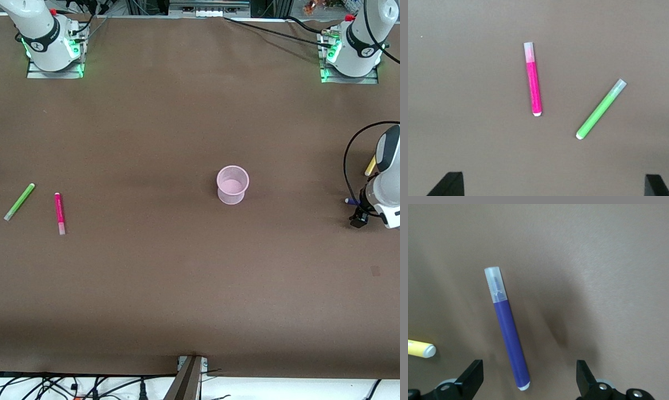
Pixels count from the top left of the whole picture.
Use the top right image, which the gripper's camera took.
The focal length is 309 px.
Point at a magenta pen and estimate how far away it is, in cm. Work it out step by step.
Pixel: (532, 81)
Opposite edges: (528, 42), (537, 115)
Span in pixels = sqrt((537 - 528)^2 + (115 - 42)^2) = 74 px
Real span: about 13.1 cm
Distance from the camera = focal length * real span / span in pixels = 309 * 13.1 / 74 = 54.7 cm
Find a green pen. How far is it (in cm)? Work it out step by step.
Pixel: (601, 110)
Opposite edges: (578, 138), (623, 80)
Span in pixels = sqrt((623 - 578)^2 + (138 - 80)^2) = 73 px
Real span: about 13.2 cm
Distance from the camera = focal length * real span / span in pixels = 309 * 13.2 / 73 = 55.9 cm
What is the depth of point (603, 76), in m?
0.555
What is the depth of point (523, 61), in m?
0.553
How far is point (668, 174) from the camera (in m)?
0.574
